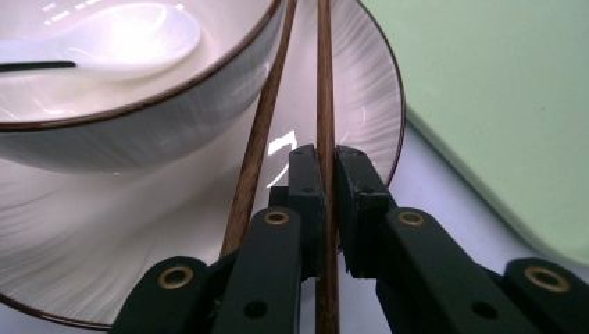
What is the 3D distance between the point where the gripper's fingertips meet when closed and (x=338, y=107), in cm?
4.9

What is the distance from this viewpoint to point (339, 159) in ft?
0.312

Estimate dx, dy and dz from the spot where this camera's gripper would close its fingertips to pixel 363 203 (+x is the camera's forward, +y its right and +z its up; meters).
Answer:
(-0.035, 0.007, -0.007)

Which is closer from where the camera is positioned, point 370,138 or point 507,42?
point 370,138

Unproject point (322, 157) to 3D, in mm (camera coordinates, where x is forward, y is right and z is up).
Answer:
(102, 9, 3)

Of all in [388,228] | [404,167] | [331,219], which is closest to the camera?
[388,228]

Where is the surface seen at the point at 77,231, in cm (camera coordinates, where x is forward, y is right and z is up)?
(11.4, -8.3, -2.4)

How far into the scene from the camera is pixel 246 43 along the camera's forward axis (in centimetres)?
7.2

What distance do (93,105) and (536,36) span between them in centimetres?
25.3

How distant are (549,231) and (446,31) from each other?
0.411 ft

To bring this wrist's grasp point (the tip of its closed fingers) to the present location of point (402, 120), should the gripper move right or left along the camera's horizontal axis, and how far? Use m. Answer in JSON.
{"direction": "right", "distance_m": 0.033}

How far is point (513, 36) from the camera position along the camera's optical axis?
0.620 ft

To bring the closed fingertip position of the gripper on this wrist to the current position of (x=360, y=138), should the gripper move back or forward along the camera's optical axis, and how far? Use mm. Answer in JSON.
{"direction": "forward", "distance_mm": 23}

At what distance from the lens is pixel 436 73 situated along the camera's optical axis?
0.172 metres

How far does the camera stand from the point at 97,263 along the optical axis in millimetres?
109

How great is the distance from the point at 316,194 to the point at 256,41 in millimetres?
41

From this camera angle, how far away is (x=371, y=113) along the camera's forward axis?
0.444 ft

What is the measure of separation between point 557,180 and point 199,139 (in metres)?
0.176

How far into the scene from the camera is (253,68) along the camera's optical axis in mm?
84

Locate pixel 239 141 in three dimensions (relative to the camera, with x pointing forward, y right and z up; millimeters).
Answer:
(139, -25, 12)

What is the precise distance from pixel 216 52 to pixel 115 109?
87 mm

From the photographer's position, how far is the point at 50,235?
110mm

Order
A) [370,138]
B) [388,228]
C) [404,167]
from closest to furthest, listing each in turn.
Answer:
[388,228]
[370,138]
[404,167]

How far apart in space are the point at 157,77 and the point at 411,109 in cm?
12.4

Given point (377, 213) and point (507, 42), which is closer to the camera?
point (377, 213)

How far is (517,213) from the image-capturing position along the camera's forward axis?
0.142 meters

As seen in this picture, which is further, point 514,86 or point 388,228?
point 514,86
